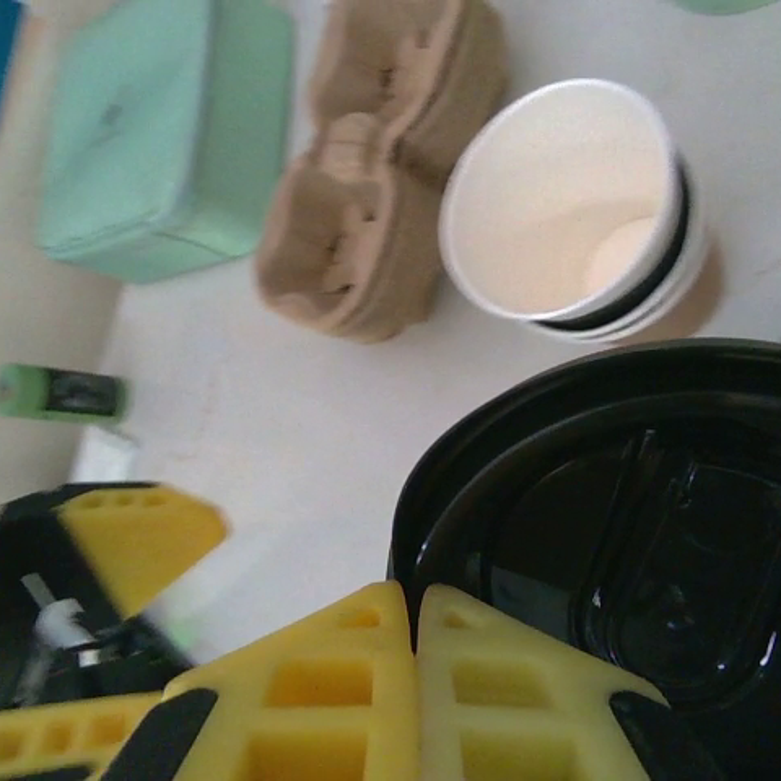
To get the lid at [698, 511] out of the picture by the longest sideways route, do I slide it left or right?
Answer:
left
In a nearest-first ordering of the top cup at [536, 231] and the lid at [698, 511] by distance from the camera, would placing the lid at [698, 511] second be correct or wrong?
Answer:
wrong
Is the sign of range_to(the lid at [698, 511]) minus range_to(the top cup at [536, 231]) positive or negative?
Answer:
negative
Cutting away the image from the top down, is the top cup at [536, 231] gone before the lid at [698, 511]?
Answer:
yes
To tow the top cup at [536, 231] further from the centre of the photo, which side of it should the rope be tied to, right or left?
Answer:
right
